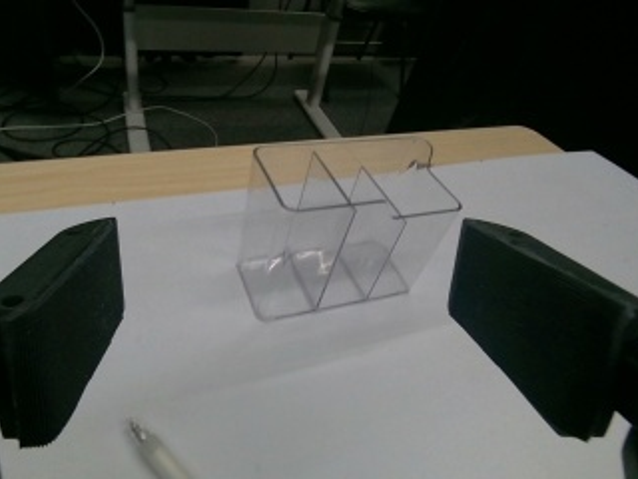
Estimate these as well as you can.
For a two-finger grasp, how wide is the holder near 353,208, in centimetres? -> approximately 13.6 centimetres
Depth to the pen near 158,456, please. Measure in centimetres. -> approximately 22.3 centimetres
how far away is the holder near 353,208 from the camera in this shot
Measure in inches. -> approximately 9.4 inches
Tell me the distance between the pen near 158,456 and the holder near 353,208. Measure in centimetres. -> approximately 16.7 centimetres
